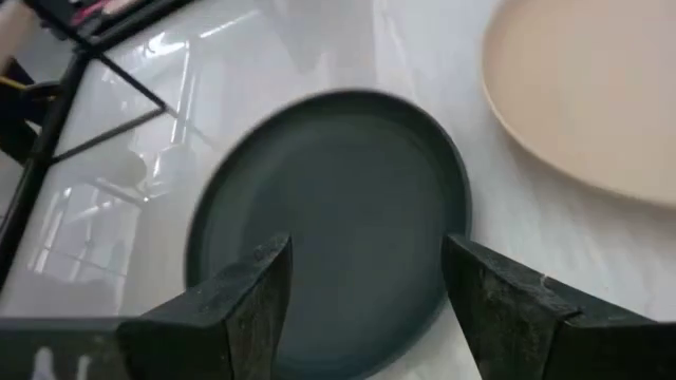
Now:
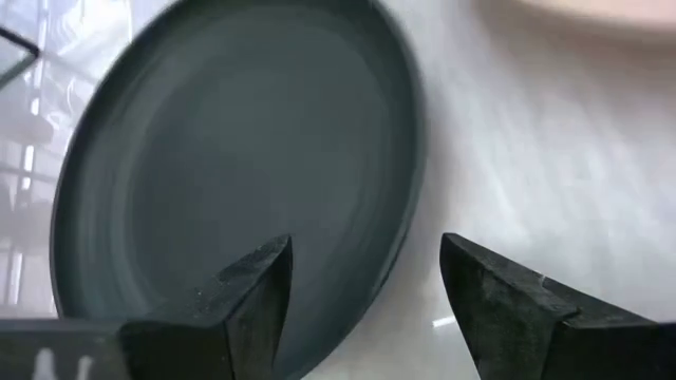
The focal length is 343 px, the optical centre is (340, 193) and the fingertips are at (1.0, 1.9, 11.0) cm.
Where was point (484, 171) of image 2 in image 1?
[506, 254]
